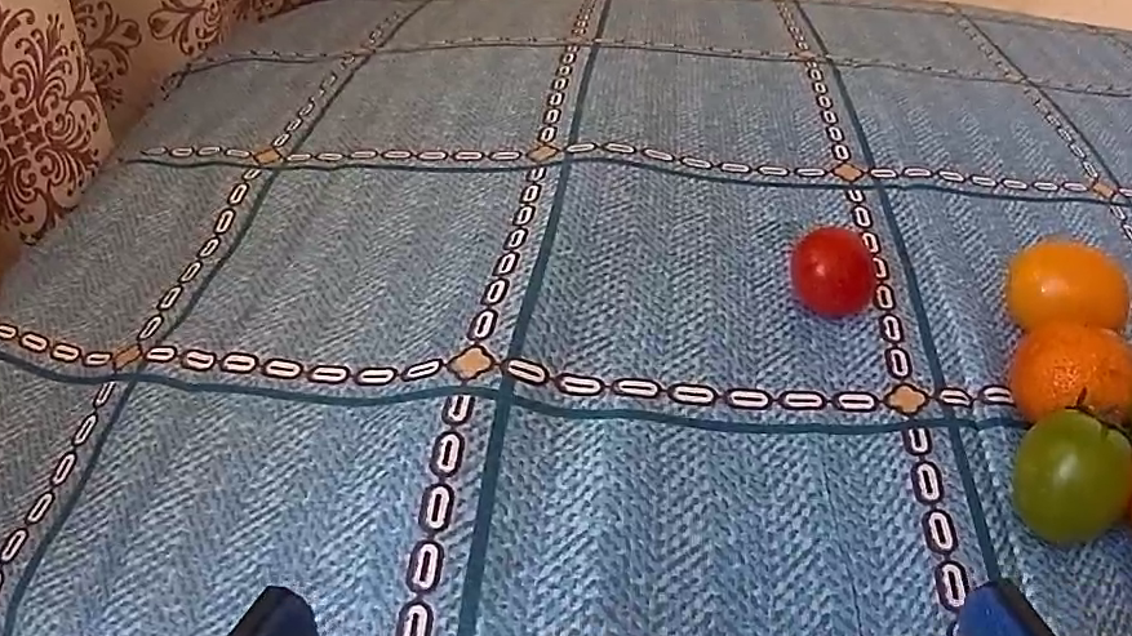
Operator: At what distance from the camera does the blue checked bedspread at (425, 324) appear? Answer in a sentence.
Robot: I'd say 24.3 cm.
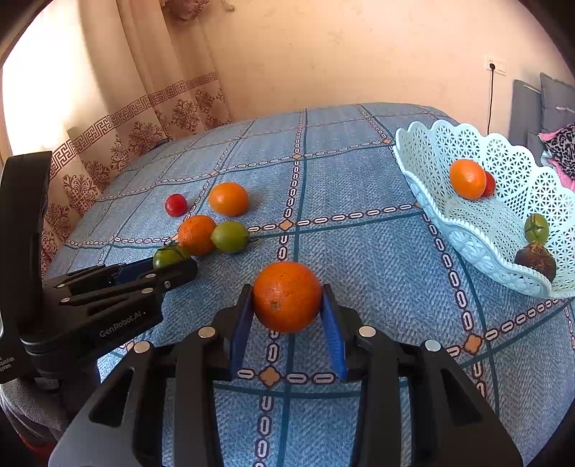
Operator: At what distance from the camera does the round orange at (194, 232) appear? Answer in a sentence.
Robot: I'd say 18.1 cm.
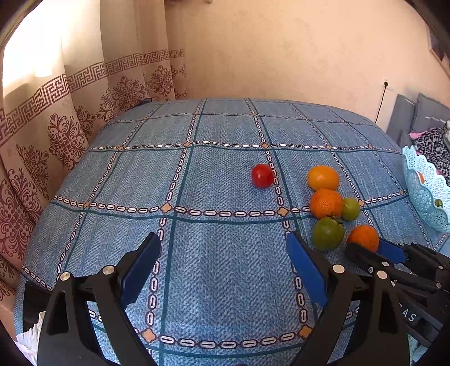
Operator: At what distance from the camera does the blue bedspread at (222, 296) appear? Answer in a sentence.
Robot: I'd say 12.1 cm.
